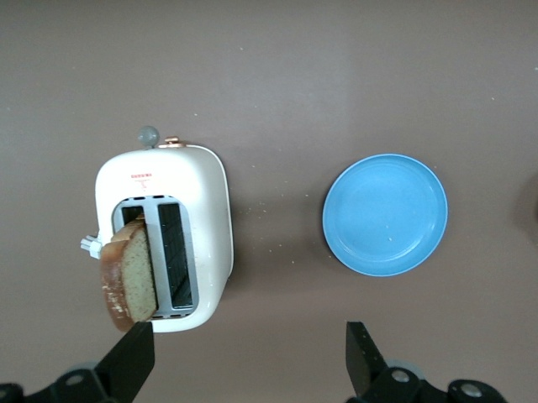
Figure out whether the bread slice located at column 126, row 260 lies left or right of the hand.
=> left
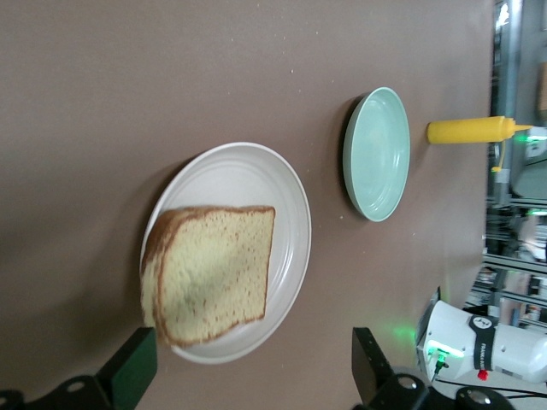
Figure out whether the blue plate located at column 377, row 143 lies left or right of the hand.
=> right
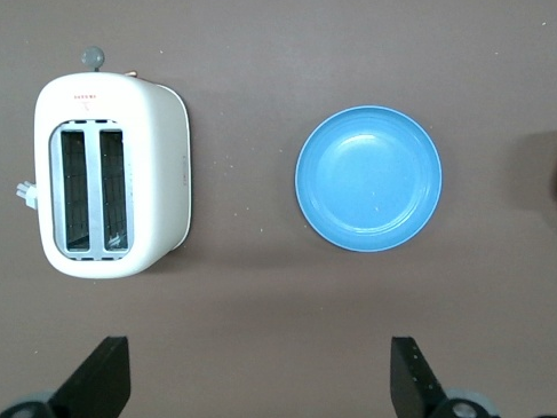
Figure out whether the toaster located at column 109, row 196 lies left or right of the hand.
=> left
